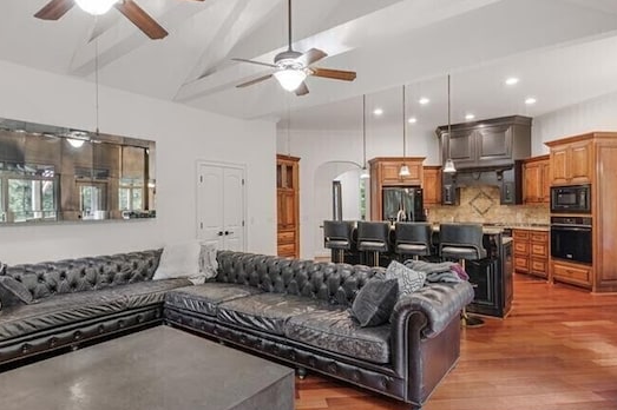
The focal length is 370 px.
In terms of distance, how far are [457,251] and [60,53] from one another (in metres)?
4.88

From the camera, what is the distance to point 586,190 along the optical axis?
602 centimetres

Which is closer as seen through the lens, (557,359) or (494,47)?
(557,359)

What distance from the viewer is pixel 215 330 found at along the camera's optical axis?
342 cm

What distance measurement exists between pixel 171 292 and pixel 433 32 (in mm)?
4156

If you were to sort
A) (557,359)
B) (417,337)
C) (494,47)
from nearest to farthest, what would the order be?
(417,337)
(557,359)
(494,47)

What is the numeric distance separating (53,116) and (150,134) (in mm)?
1229

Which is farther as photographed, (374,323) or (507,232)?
(507,232)

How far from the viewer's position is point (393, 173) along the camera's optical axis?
8.35 meters

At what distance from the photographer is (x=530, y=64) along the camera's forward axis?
16.6 feet

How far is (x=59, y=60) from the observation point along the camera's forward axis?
12.8ft

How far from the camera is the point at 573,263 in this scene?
20.3ft

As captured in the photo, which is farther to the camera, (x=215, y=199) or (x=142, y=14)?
(x=215, y=199)

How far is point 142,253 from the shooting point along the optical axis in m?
4.45

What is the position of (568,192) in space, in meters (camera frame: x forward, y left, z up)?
(6.32, -4.16, 0.20)

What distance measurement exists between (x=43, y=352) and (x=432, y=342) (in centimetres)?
314

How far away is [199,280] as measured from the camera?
13.9 feet

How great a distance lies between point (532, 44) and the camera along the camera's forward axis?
3.84m

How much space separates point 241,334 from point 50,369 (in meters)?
1.46

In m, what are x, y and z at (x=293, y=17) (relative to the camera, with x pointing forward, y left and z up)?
(4.47, 0.20, 2.28)

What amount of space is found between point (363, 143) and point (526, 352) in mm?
6013

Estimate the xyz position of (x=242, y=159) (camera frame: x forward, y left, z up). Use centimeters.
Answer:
(645, 118, 80)

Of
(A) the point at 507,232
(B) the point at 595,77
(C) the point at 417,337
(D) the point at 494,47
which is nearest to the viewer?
(C) the point at 417,337
